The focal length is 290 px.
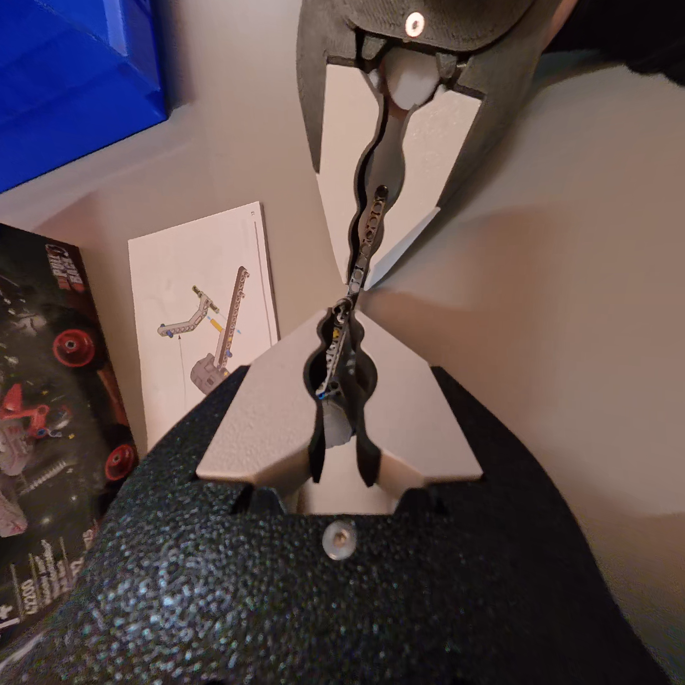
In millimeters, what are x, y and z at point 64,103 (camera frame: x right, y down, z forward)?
(-204, -175, 211)

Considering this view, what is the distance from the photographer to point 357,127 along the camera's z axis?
0.418 feet

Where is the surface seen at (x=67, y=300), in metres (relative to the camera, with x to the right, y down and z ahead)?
(-0.226, -0.034, 0.236)

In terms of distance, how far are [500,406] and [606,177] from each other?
0.148 meters

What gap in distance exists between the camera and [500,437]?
7.3 centimetres

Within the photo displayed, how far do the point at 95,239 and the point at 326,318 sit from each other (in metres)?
0.266

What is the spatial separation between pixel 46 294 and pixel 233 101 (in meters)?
0.211

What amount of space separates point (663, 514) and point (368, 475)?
0.645 feet

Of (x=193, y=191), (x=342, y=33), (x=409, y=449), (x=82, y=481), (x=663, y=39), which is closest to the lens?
(x=409, y=449)

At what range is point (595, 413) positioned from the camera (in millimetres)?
167

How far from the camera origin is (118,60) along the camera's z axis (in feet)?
0.617

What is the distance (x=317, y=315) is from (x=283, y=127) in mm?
180

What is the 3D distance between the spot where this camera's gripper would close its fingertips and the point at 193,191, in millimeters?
184

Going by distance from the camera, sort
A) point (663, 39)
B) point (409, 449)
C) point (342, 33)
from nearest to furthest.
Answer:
point (409, 449) < point (342, 33) < point (663, 39)

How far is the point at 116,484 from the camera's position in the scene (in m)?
0.219

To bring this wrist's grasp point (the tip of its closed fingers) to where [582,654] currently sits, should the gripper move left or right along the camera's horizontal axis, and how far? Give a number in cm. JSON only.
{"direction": "right", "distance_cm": 3.2}

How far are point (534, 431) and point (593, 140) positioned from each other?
0.176m

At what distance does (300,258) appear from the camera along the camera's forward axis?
8.39 inches

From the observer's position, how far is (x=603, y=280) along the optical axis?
16.8 cm

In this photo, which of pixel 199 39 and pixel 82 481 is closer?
pixel 82 481

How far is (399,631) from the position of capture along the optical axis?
0.133ft

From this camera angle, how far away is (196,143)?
236mm

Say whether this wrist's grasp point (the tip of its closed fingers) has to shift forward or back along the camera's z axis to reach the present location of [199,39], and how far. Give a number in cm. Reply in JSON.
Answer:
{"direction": "forward", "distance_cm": 8.4}

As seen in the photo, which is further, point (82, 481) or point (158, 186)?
point (158, 186)

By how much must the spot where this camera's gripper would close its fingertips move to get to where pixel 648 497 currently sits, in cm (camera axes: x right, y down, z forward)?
(17.1, 10.1, 0.8)

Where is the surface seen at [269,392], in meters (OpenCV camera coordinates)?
(-0.022, 0.015, 0.086)
